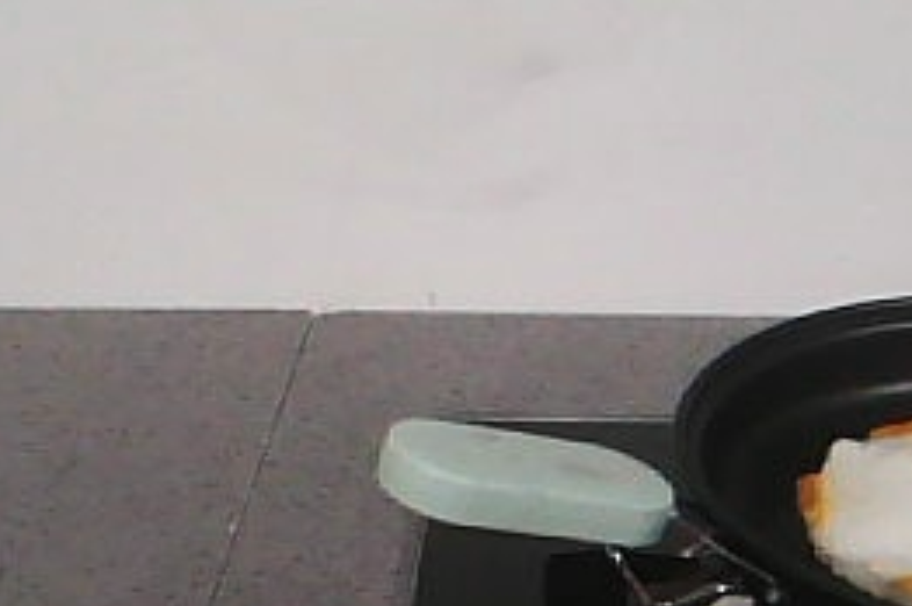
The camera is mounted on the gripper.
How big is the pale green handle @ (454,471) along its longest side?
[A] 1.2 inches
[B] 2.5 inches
B
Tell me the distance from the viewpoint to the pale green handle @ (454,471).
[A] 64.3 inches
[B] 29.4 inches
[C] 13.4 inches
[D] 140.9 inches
C
